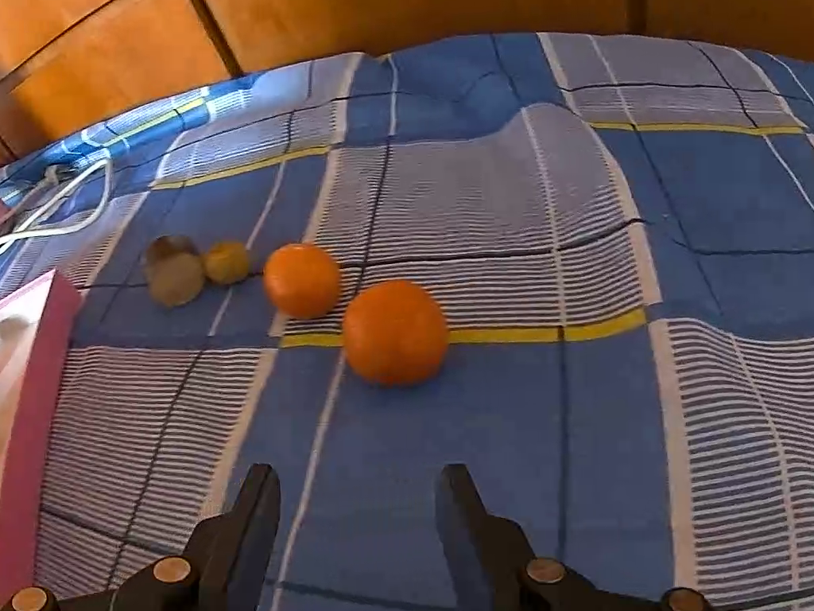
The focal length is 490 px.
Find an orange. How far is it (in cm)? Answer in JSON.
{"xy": [396, 327], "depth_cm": 17.7}
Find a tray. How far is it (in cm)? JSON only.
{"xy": [16, 417], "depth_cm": 21.1}
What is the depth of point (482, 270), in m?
0.22
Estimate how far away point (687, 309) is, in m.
0.16
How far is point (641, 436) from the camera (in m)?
0.15
